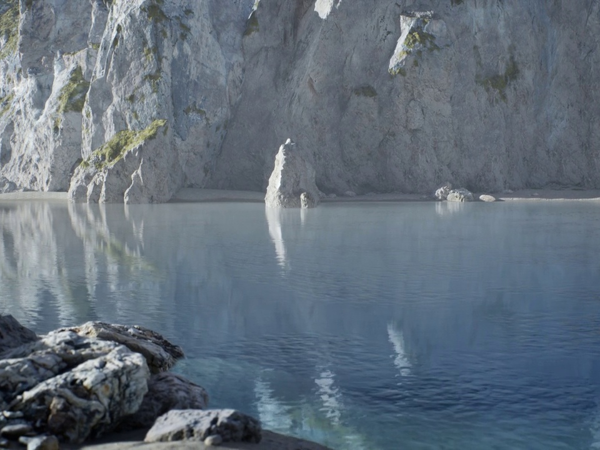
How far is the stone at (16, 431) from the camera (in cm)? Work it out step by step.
Opposite edges: (0, 433), (33, 428)
Real size: about 36.9 cm
Size in the image = sqrt((33 - 0)^2 + (433 - 428)^2) = 33 px
Focal length: about 720 px
Depth = focal length * real size / size in the image = 720 * 36.9 / 33 = 805.1 cm
